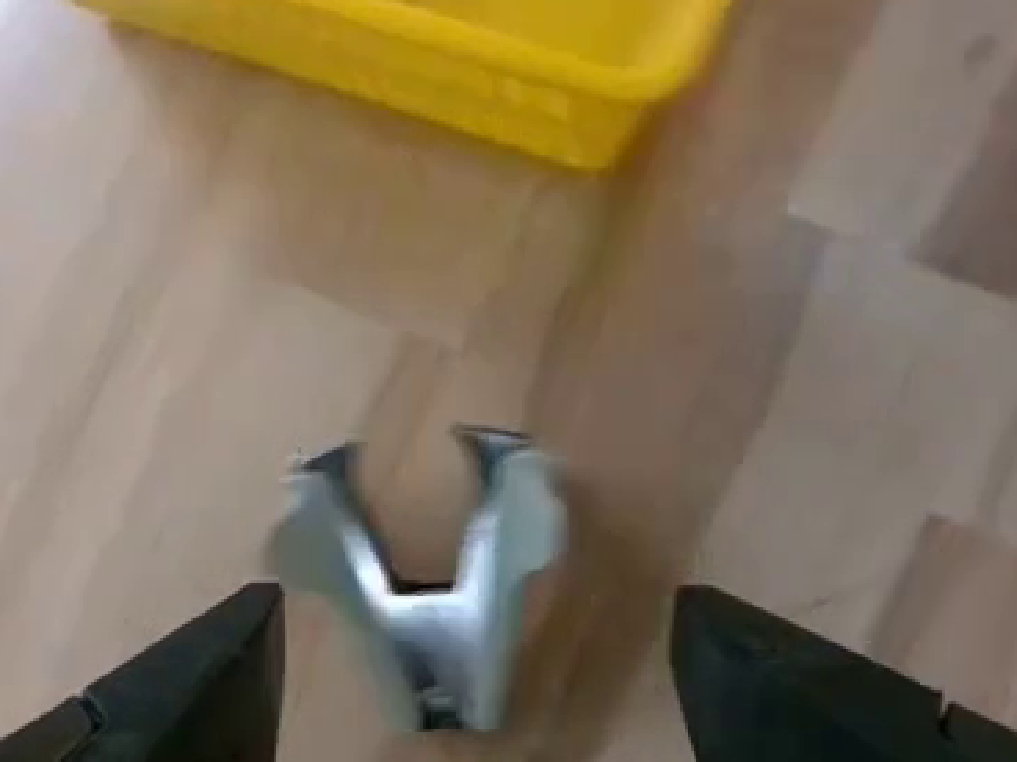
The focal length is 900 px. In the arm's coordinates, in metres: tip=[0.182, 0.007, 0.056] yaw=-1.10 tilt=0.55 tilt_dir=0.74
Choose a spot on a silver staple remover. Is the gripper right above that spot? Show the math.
Silver staple remover: at (451, 630)
Spot straight below the gripper: (502, 640)
Error right in the image ≈ -0.009 m
Error up in the image ≈ 0.001 m
Image right, in the arm's axes = (cos(yaw), sin(yaw)) = (cos(-1.10), sin(-1.10)) = (0.454, -0.891)
Image up, in the arm's axes = (-sin(yaw), cos(yaw)) = (0.891, 0.454)
Move = error right × image right + error up × image up = -0.009 × (0.454, -0.891) + 0.001 × (0.891, 0.454) = (-0.003, 0.008) m
Target = tip + move = (0.182, 0.007) + (-0.003, 0.008) = (0.179, 0.015) m
Length of the move = √((-0.003)² + 0.008²) = 0.009 m
Lined up (within 0.02 m)? 0.009 < 0.02, so yes
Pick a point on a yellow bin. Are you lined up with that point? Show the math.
Yellow bin: at (418, 45)
Spot straight below the gripper: (502, 640)
Error right in the image ≈ -0.009 m
Error up in the image ≈ 0.091 m
Image right, in the arm's axes = (cos(yaw), sin(yaw)) = (cos(-1.10), sin(-1.10)) = (0.454, -0.891)
Image up, in the arm's axes = (-sin(yaw), cos(yaw)) = (0.891, 0.454)
Move = error right × image right + error up × image up = -0.009 × (0.454, -0.891) + 0.091 × (0.891, 0.454) = (0.077, 0.049) m
Target = tip + move = (0.182, 0.007) + (0.077, 0.049) = (0.259, 0.056) m
Length of the move = √(0.077² + 0.049²) = 0.091 m
Lined up (within 0.02 m)? 0.091 ≥ 0.02, so no
